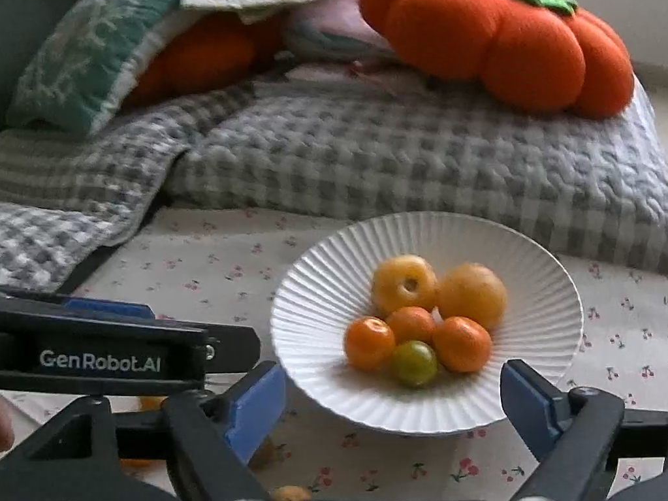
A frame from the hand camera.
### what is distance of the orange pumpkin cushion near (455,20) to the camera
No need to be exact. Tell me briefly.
About 47 centimetres from the camera.

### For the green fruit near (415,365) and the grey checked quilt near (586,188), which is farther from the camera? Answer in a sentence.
I think the grey checked quilt.

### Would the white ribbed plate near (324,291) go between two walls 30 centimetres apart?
Yep.

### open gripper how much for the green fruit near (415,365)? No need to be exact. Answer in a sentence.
It's about 3 centimetres across.

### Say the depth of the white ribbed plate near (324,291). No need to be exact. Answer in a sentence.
That's 36 centimetres.

